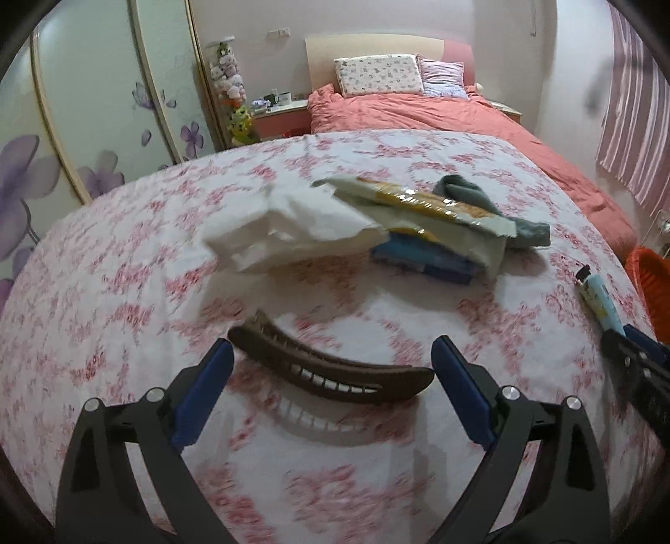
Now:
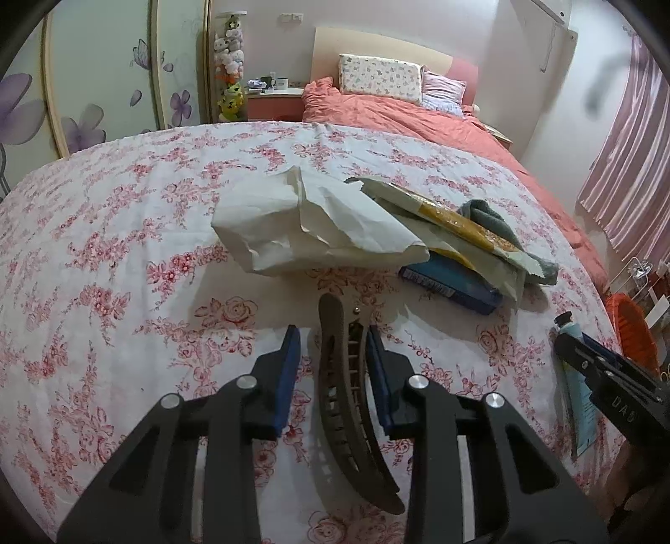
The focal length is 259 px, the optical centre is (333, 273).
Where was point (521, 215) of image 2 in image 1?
[516, 182]
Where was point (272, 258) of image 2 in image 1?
[250, 259]
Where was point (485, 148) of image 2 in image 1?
[493, 125]
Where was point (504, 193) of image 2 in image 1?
[496, 164]
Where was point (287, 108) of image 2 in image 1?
[295, 121]
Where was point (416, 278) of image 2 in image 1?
[386, 258]
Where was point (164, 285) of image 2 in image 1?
[179, 294]
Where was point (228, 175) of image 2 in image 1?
[227, 198]
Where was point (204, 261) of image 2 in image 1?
[210, 271]
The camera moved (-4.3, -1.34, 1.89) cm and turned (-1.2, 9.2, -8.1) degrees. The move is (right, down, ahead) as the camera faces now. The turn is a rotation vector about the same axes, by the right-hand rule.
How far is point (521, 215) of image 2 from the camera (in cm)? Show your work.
Match in image 1: (516, 182)
Lens distortion: too large to triangulate
Depth by eye ≈ 26.3 cm
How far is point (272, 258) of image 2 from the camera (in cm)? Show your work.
Match in image 1: (250, 259)
Lens distortion: small
Without the rotation = (250, 259) rotated by (1.2, -9.2, 8.1) degrees = (205, 237)
Shift in x = 205 - 272 = -67 px
Pixels from centre = 205 - 333 = -128 px
Depth = (focal length × move right - pixels from centre × move ahead) / shift = (259 × (-4.3) - (-128) × 1.89) / (-67) = (-1113.7 - (-241.92)) / (-67) = -871.78 / (-67) = 13.0 cm
